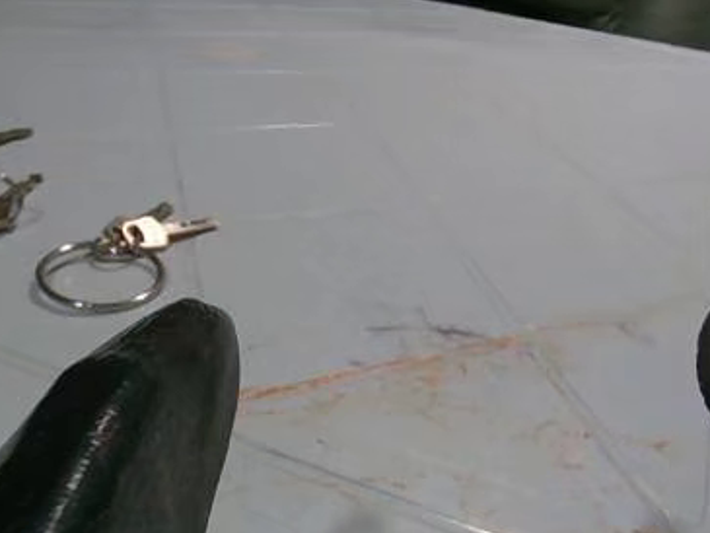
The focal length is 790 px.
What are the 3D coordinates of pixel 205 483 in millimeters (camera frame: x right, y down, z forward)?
(-17, 25, 91)

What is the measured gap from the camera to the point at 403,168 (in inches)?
16.06

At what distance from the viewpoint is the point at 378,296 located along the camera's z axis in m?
0.286

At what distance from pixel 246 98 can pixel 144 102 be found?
2.34 inches

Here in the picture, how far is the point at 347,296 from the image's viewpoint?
284 millimetres

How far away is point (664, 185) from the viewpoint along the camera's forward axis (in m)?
0.425

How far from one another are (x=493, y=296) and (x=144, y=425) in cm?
23.3

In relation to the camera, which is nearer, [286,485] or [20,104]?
[286,485]

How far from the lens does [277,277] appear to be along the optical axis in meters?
0.292

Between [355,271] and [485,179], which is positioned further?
[485,179]

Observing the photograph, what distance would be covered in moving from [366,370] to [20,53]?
389 millimetres

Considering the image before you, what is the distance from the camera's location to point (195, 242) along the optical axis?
0.311 meters

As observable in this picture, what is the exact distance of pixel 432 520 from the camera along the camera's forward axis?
0.627 ft

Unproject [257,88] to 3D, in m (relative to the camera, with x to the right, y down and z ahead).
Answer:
(-0.061, -0.113, 0.506)

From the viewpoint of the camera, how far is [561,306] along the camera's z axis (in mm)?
292

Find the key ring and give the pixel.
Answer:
[98,275]

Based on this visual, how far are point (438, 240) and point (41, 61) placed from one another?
0.312 m

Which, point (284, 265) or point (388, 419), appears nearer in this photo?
point (388, 419)
